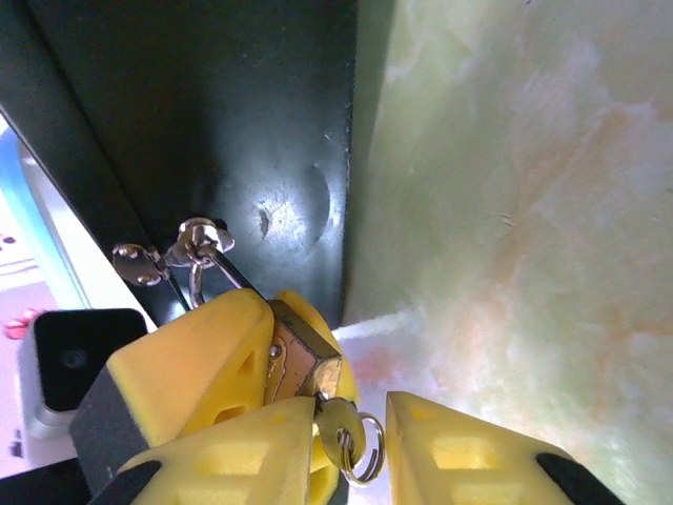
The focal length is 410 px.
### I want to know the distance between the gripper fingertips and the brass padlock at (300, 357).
1.7 cm

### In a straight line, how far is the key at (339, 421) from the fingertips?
0.4 cm

